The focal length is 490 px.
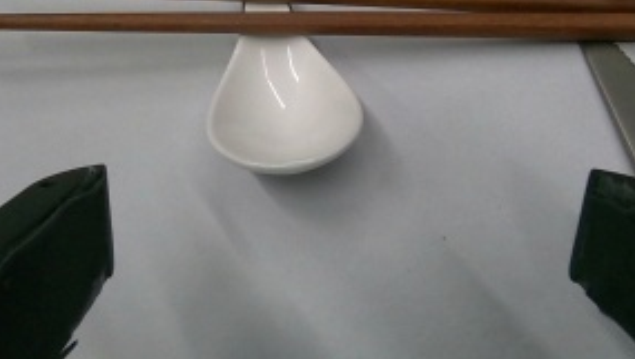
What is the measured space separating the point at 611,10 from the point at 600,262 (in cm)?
10.9

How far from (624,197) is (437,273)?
0.177ft

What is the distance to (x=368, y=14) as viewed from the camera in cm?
15.1

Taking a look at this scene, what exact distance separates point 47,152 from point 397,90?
0.372 ft

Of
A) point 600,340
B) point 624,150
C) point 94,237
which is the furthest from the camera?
point 624,150

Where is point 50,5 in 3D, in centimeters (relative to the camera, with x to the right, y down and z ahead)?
(-11.1, -7.2, 18.9)

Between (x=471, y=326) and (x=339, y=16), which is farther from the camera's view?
(x=339, y=16)

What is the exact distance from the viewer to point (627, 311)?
0.08 m

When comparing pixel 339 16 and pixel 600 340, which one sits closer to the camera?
pixel 600 340

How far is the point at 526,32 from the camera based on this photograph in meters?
0.15

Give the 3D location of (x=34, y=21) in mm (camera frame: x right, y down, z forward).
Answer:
(-97, -54, 157)

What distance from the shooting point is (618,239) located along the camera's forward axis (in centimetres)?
7.8

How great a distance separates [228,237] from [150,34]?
0.09 metres

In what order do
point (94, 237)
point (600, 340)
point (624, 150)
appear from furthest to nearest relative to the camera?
point (624, 150)
point (600, 340)
point (94, 237)

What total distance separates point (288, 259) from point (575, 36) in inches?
4.47

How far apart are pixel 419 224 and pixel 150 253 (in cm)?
7.2

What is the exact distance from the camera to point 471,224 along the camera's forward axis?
12.9 centimetres

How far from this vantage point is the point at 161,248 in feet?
0.43

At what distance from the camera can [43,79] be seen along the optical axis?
6.59 inches

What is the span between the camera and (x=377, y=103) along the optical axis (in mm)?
151

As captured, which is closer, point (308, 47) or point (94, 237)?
point (94, 237)

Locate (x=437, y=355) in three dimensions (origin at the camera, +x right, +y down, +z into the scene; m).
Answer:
(0.027, 0.039, 0.113)

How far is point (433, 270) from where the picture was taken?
0.12m
